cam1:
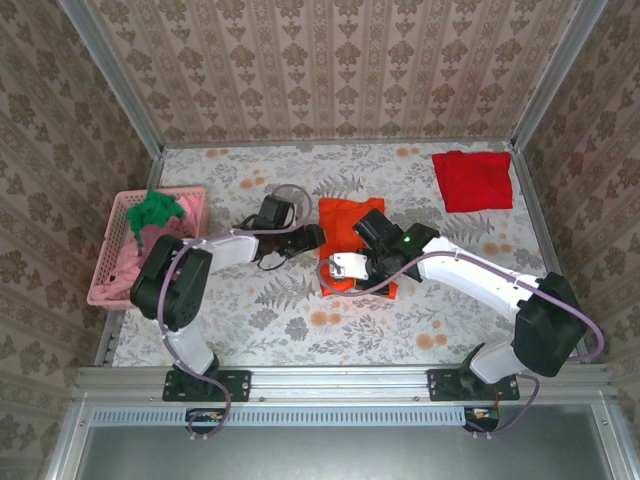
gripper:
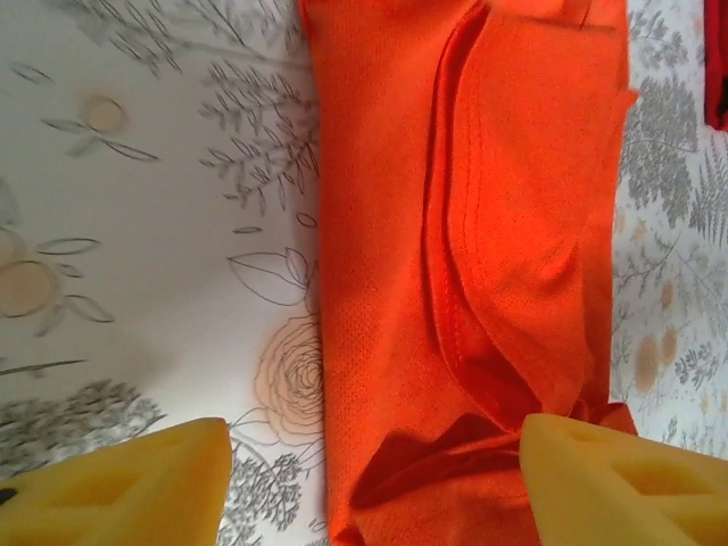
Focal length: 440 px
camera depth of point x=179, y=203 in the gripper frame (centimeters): 11.2
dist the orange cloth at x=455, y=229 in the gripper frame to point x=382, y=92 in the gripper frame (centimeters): 5.2
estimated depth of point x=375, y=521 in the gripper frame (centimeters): 14.1
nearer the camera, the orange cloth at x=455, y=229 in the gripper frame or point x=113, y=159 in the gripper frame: point x=113, y=159 in the gripper frame
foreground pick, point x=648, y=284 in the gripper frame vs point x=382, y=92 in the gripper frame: point x=382, y=92 in the gripper frame
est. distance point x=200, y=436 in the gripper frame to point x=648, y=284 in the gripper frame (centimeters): 30.5
